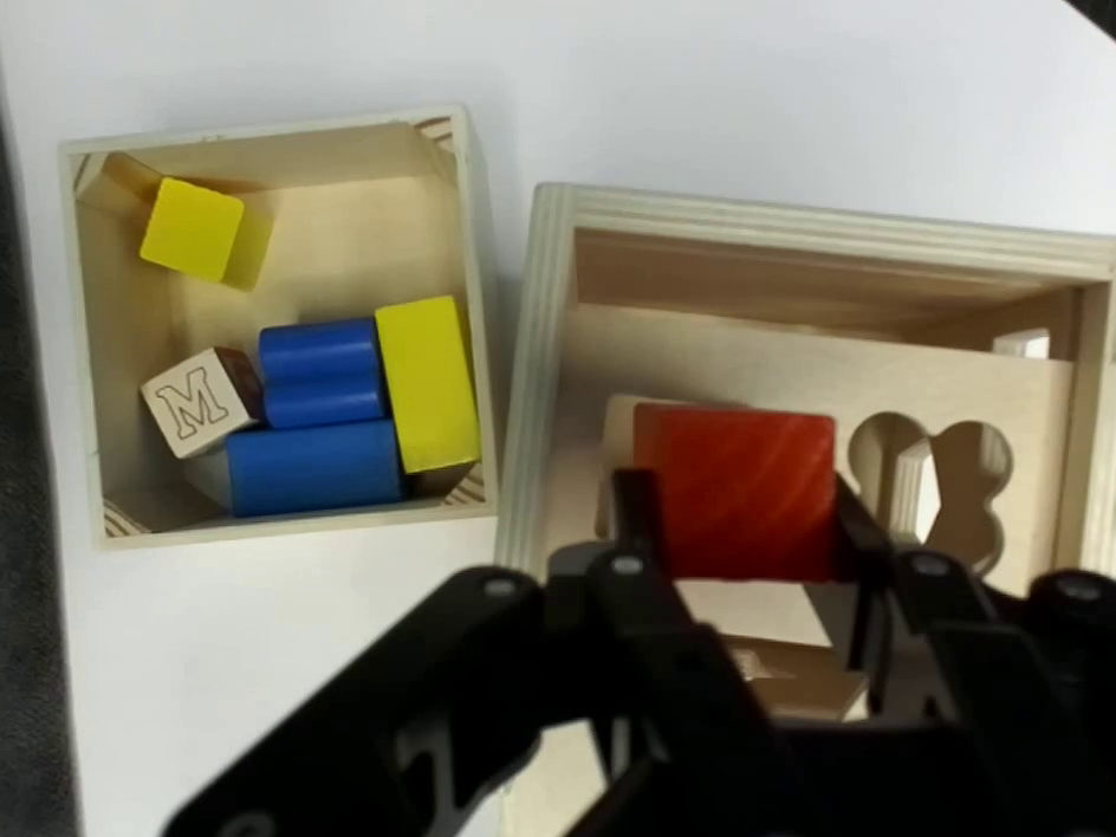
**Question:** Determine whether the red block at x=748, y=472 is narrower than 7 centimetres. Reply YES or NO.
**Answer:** YES.

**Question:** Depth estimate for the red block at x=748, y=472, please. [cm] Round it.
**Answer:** I'd estimate 15 centimetres.

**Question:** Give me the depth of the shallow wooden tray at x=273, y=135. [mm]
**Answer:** Depth: 278 millimetres.

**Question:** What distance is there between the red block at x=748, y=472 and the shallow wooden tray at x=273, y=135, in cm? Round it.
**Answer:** About 21 centimetres apart.

